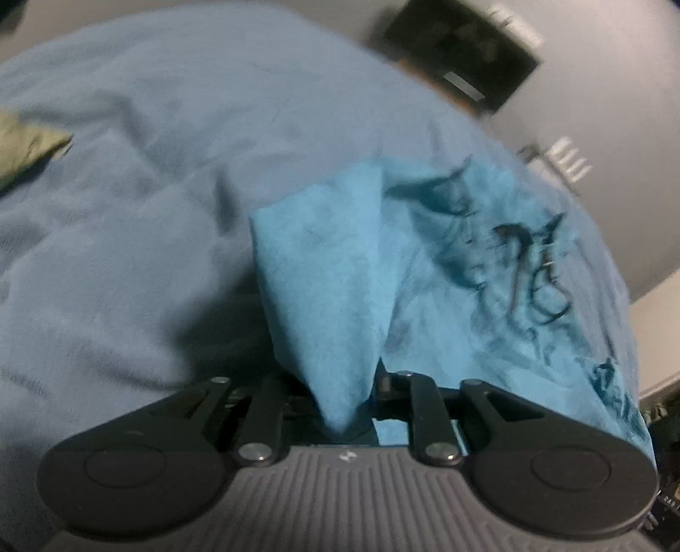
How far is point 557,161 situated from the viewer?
5.560ft

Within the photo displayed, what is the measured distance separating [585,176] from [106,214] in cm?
250.6

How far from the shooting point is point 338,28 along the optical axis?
5.342 feet

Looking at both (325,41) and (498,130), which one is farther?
(498,130)

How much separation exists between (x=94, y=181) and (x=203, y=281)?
0.151 m

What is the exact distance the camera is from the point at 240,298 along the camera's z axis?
9.37 inches

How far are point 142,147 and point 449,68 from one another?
6.200ft

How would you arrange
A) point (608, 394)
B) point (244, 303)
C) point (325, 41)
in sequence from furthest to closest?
point (325, 41), point (608, 394), point (244, 303)

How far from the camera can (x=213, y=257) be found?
248 millimetres

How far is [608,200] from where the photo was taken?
67.04 inches

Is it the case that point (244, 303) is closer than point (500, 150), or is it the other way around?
point (244, 303)

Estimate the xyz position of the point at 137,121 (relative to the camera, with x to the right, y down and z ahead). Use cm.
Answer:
(-23.6, -18.3, 25.9)

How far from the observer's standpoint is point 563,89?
4.556 ft

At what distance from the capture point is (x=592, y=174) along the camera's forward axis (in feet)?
5.427

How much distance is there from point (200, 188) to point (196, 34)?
507 millimetres

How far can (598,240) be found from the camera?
90.2 cm

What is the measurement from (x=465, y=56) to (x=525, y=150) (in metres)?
0.769

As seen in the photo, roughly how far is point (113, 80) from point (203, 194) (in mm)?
261

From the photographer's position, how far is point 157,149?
25.8 cm

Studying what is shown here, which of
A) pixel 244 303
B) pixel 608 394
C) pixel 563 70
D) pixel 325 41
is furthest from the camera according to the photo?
pixel 563 70

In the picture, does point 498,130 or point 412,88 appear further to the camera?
point 498,130

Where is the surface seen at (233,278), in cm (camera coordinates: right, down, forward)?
(-9.2, -0.6, 24.2)

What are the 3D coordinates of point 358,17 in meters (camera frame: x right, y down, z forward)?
(0.068, -1.779, 1.542)
